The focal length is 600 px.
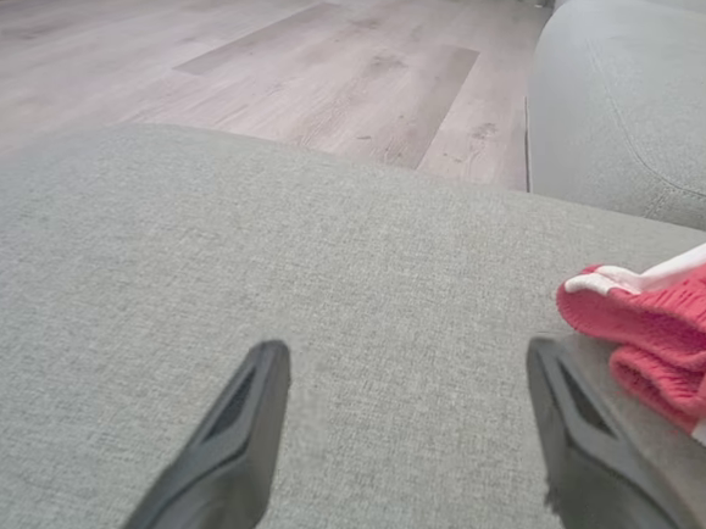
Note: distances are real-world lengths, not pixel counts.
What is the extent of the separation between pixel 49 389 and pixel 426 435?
0.402ft

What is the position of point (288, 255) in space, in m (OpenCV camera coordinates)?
(-0.029, -0.004, 0.272)

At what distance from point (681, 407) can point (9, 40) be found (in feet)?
6.293

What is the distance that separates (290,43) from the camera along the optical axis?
6.599ft

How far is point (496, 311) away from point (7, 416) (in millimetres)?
178

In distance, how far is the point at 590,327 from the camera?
0.215m

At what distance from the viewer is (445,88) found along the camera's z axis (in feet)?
5.887

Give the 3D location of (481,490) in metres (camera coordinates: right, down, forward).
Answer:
(0.038, 0.067, 0.170)

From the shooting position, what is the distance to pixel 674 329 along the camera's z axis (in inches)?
7.48

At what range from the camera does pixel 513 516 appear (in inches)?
6.42

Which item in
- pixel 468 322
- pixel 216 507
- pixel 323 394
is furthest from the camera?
pixel 468 322

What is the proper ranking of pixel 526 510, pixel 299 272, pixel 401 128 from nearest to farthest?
pixel 526 510 → pixel 299 272 → pixel 401 128

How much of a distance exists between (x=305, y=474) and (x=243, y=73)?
64.30 inches

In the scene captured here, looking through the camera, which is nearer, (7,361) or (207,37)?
(7,361)

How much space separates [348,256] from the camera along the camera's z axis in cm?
27.6

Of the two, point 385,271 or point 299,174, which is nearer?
point 385,271

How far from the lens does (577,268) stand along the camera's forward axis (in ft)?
0.929

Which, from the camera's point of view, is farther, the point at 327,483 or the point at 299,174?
the point at 299,174

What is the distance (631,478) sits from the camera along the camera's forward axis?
0.224ft

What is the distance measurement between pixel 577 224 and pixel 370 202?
0.120 metres

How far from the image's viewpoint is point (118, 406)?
0.192 m

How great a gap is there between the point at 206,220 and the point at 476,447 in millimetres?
177

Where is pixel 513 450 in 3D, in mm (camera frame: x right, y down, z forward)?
(51, 59, 182)
